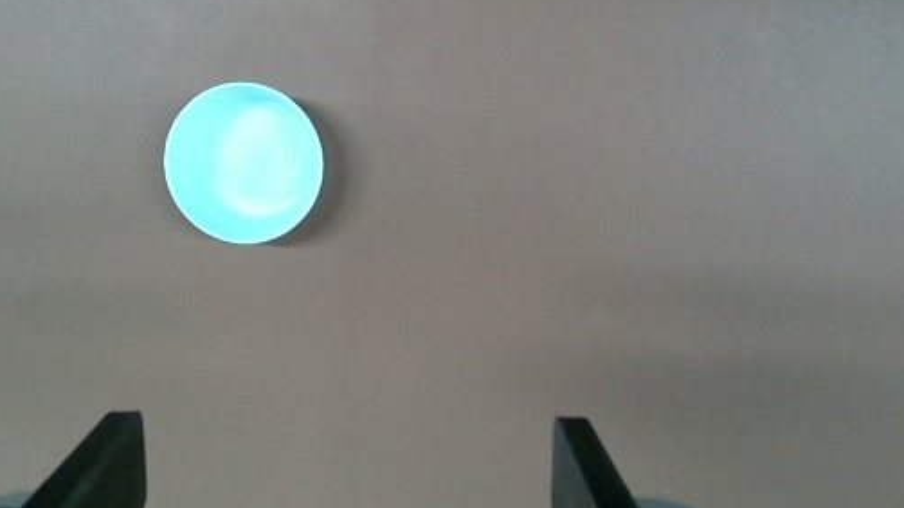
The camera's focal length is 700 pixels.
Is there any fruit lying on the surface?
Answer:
No, there is no fruit in view.
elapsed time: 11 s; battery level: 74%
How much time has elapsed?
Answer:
The elapsed time is 11 s.
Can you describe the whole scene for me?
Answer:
A round, pale turquoise bowl sits toward the upper left of a plain greyish-brown surface, casting a shadow to its right. Two dark gripper fingers poke in from the bottom edge, spread well apart. The rest of the surface is empty.
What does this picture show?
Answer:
It shows a light turquoise bowl on a plain greyish-brown surface, with two dark gripper fingers at the bottom edge.
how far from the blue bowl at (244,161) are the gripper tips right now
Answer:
The blue bowl at (244,161) is 0.414 m away.
